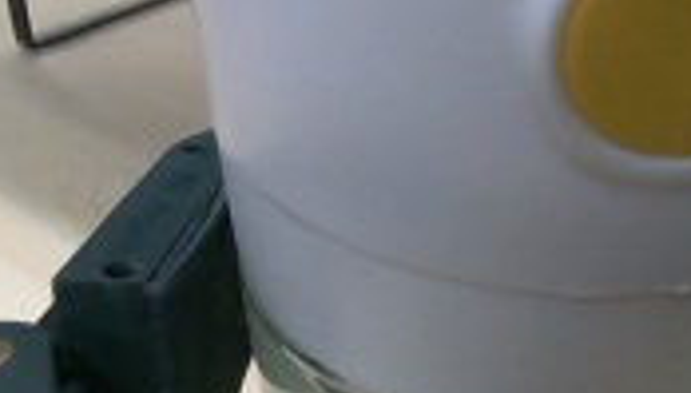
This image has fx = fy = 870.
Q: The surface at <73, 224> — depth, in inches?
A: About 14.5 inches.
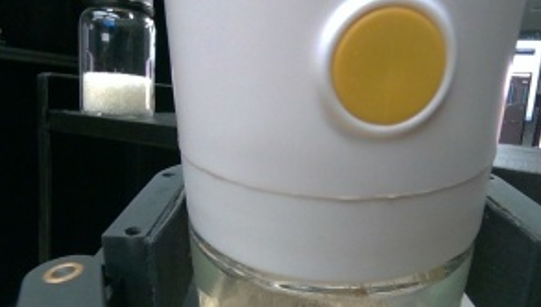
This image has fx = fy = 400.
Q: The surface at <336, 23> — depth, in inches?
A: About 2.0 inches.
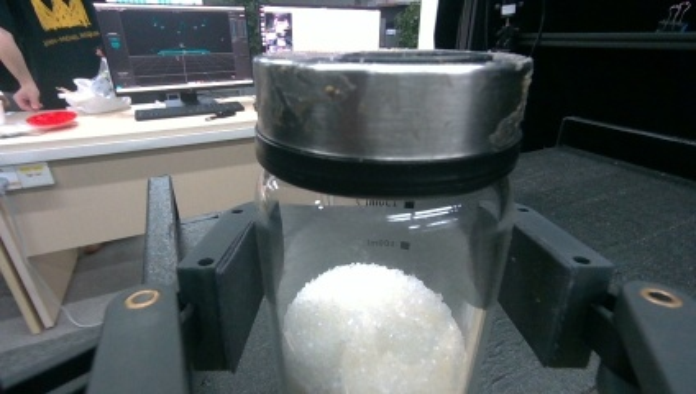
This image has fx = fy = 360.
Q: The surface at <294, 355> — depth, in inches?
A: About 3.3 inches.
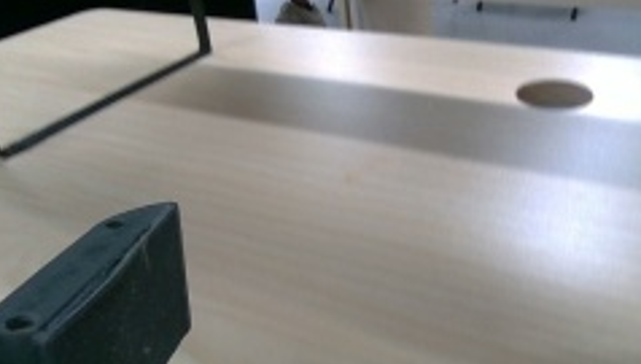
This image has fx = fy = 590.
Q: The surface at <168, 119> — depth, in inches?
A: About 19.4 inches.
